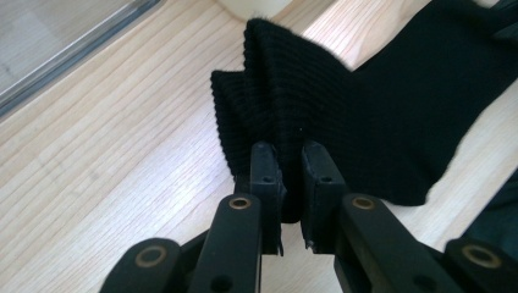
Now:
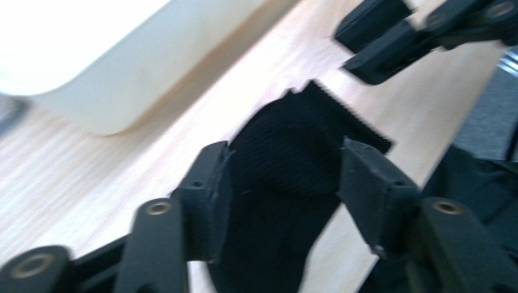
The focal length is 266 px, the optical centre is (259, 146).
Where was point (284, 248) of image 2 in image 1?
[435, 144]
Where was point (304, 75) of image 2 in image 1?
out of view
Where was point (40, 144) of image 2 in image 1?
[185, 24]
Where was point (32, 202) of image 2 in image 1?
[183, 78]
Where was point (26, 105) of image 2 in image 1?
out of view
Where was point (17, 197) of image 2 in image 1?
[168, 72]
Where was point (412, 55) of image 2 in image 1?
moved
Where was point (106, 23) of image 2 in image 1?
out of view
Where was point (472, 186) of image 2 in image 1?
out of view
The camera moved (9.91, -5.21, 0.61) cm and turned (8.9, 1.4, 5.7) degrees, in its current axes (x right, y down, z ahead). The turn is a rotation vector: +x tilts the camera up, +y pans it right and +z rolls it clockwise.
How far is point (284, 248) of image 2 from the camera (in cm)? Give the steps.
Same point in image 1: (435, 144)
Lens distortion: small
With the camera's turn undone = (435, 144) rotated by (-8.9, -1.4, -5.7) degrees = (428, 168)
Parallax in x = 428 - 284 = 144 px
Pixels from centre = 428 - 259 = 169 px
Depth = (focal length × move right - pixels from centre × move ahead) / parallax = (266 × 9.91 - 169 × 0.61) / 144 = (2636.06 - 103.09) / 144 = 2532.97 / 144 = 17.6 cm
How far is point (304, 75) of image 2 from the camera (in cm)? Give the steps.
Same point in image 1: out of view, so can't triangulate
Depth ≈ 22.5 cm
